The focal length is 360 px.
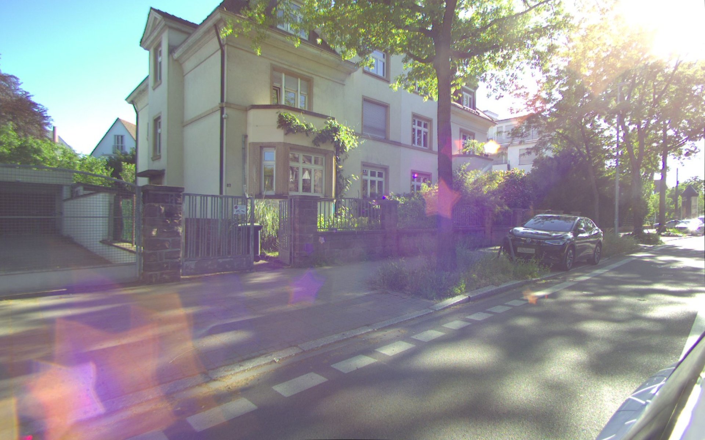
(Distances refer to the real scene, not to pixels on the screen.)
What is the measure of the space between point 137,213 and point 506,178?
76.8ft

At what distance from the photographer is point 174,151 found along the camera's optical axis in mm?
15973

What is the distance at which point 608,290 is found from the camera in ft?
25.2

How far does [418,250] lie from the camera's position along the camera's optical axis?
12501 millimetres

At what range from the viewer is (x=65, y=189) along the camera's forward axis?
58.5ft

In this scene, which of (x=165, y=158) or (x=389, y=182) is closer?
(x=165, y=158)

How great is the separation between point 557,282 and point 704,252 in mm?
12526

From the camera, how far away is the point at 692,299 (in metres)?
6.78

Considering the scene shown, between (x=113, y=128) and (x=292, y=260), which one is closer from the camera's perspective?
(x=292, y=260)

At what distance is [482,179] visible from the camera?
2099 cm

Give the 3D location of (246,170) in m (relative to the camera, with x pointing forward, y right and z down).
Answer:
(12.73, -3.53, -1.52)

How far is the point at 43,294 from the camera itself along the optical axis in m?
5.89

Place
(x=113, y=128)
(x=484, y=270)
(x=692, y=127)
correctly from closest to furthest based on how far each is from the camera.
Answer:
1. (x=484, y=270)
2. (x=692, y=127)
3. (x=113, y=128)

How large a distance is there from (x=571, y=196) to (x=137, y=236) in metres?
28.1

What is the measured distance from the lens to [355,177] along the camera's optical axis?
1757 centimetres

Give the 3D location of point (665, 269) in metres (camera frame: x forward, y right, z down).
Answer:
(10.58, 9.22, 1.51)

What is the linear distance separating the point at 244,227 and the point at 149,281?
2234 millimetres

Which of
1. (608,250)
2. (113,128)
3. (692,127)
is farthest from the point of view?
(113,128)

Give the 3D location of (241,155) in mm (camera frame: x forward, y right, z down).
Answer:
(13481, -3953, -2149)

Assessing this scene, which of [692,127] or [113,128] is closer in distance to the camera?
[692,127]

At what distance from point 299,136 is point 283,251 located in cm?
538

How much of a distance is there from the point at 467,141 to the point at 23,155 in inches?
1175

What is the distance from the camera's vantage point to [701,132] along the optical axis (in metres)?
29.1
